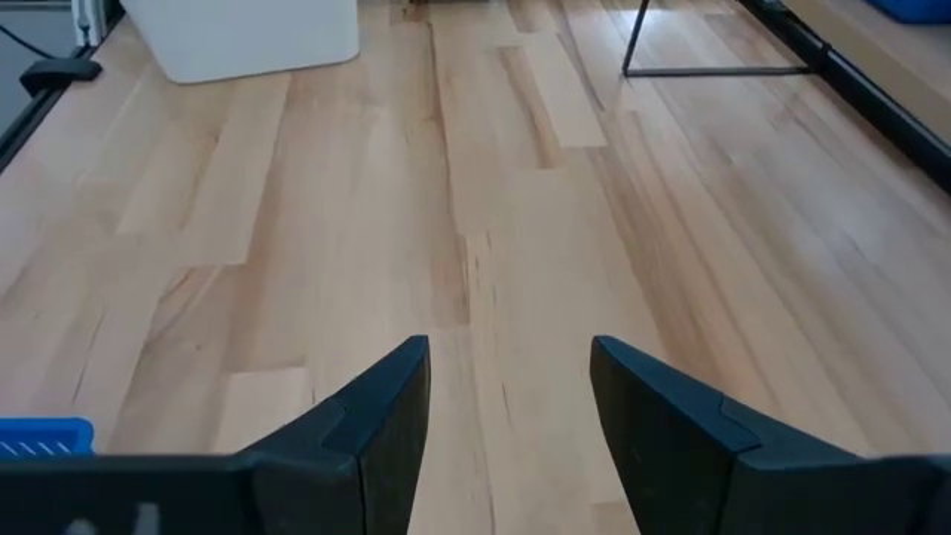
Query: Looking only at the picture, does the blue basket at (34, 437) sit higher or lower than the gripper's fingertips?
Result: lower
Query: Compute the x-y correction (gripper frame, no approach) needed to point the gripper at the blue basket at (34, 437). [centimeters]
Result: left 17.8, then down 6.8
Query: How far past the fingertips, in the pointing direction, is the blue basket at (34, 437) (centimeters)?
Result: 5.4
